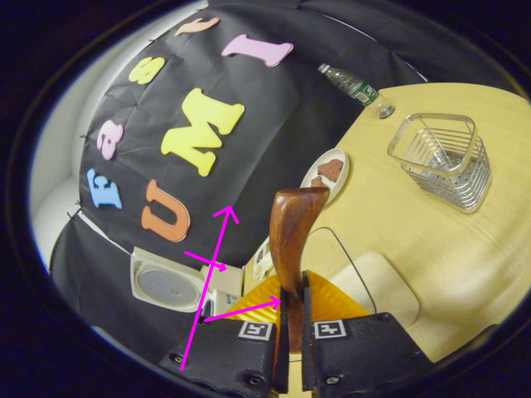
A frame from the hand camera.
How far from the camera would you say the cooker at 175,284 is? 37.7 cm.
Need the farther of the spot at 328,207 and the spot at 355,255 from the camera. The spot at 328,207.
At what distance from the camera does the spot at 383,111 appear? 31.6 cm.
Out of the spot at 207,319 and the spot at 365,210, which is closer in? The spot at 207,319.
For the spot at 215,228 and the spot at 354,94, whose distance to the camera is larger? The spot at 215,228.
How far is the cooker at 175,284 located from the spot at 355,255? 44.1 cm.
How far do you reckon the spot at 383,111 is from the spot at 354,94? 8.9 cm.
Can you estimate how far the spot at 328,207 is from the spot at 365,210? 13.0 cm.
